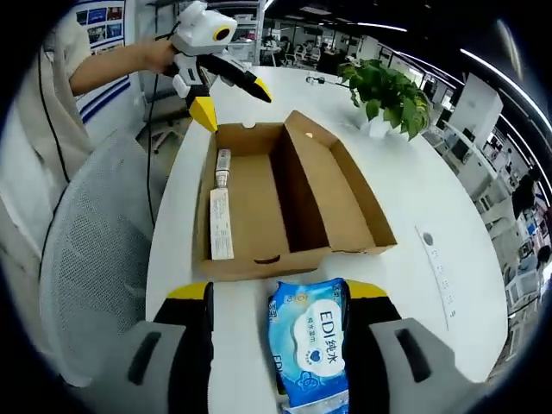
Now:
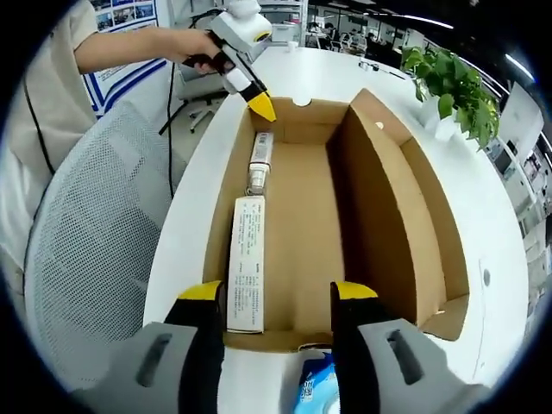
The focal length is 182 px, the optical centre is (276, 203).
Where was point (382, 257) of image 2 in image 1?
[307, 218]
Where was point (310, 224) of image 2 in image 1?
[259, 208]
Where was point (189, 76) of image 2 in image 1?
[151, 97]
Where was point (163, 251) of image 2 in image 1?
[158, 239]
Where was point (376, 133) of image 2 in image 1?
[305, 142]
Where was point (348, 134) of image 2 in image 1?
[284, 145]
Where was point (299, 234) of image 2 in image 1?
[253, 215]
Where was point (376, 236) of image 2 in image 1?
[302, 207]
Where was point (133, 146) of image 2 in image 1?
[129, 163]
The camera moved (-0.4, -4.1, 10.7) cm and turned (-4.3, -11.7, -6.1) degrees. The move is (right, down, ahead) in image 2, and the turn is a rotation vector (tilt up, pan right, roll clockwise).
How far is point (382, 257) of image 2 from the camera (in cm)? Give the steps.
In image 1: (307, 218)
Lens distortion: too large to triangulate
Depth by eye ≈ 14.7 cm
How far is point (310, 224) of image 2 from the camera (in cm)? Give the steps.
In image 1: (259, 208)
Lens distortion: small
Corrected for the turn = (259, 208) rotated by (4.3, 11.7, 6.1) degrees = (297, 194)
Disparity in y = 194 − 224 = -30 px
Pixels from centre = 194 − 203 = -9 px
Depth = (focal length × move down − pixels from centre × move ahead) / disparity = (182 × (-4.1) − (-9) × 10.7) / (-30) = (-746.2 − (-96.3)) / (-30) = -649.9 / (-30) = 21.7 cm
